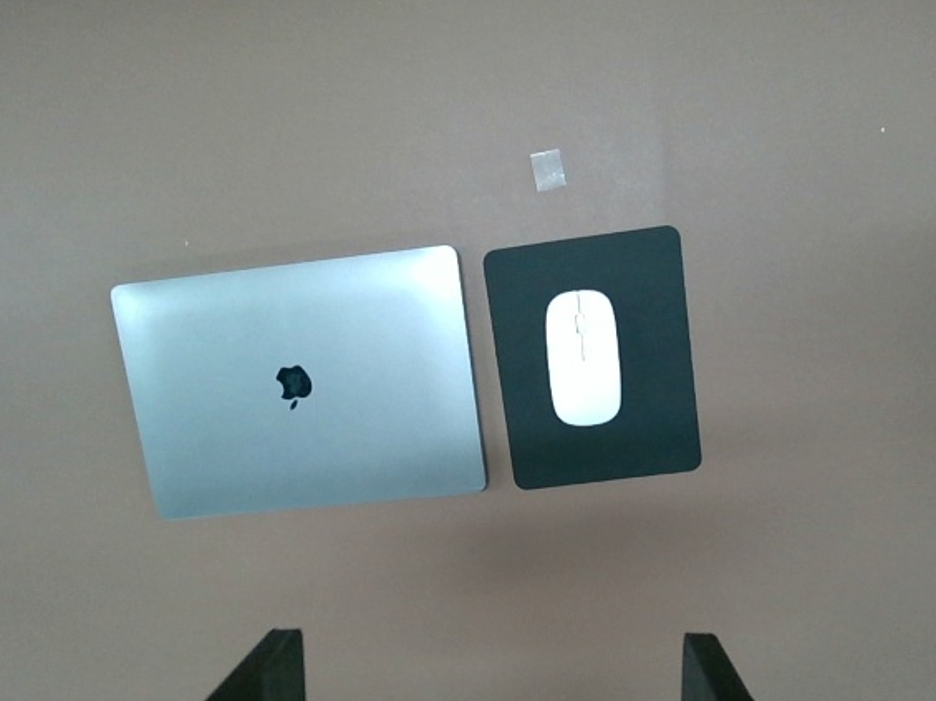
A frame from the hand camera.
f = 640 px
distance left right from fingers to the laptop?
A. 0.193 meters left B. 0.193 meters right
A
Estimate the left/right move needed to align the gripper with the mouse.
A. 0.048 meters right B. 0.048 meters left
A
The laptop - up or down from the gripper axis in the wrist image?
A. up B. down
A
Quick one: in the hand's frame, is the mouse up or down from the tool line, and how far?
A. 0.104 meters down B. 0.104 meters up
B
How far past the fingertips, in the pointing direction, is the mouse?
A. 1.100 meters B. 0.652 meters C. 0.387 meters
C
